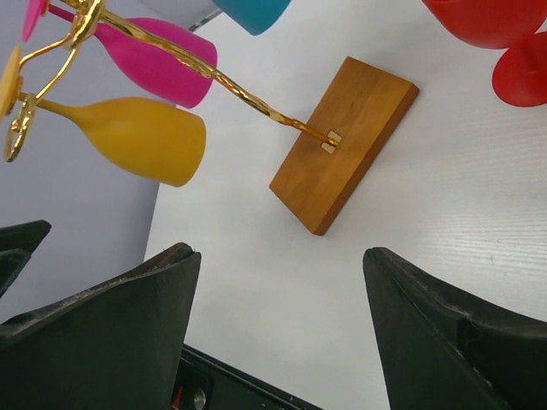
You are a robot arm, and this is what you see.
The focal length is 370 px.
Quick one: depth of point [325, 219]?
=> 45.9 centimetres
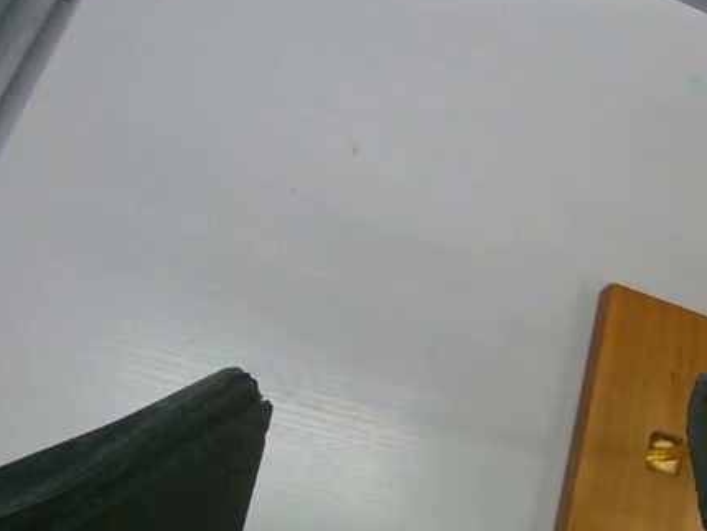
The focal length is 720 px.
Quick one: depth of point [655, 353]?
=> 46.2 centimetres
